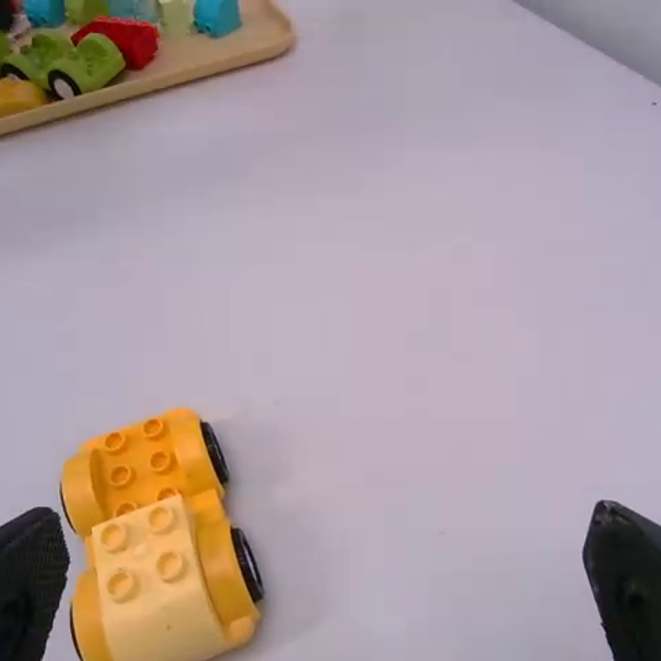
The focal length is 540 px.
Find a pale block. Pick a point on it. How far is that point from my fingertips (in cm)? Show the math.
Where the fingertips would meet: at (323, 535), depth ≈ 9.5 cm
Pale block: at (154, 594), depth ≈ 16.8 cm
Ahead = object depth − fingertip depth = 16.8 − 9.5 = 7.3 cm
Right of the fingertips ≈ -5.2 cm
Down from the fingertips ≈ 4.6 cm
Total distance = √(ahead² + right² + down²) = √(7.3² + (-5.2)² + 4.6²) = 10.1 cm
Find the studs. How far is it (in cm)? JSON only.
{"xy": [163, 518], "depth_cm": 18.2}
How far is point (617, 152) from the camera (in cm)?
34.5
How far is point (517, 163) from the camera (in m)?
0.34
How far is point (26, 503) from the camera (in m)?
0.23
